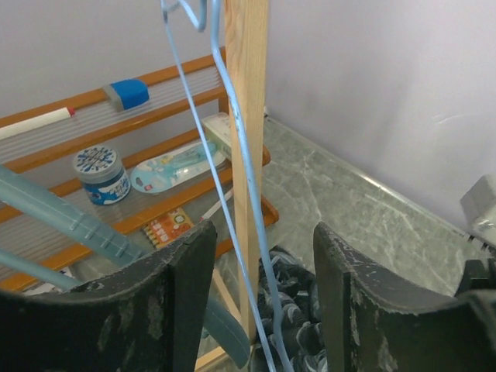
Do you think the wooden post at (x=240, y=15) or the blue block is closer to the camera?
The wooden post.

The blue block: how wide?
~5.1 cm.

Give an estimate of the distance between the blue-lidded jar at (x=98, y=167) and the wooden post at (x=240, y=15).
~40.2 cm.

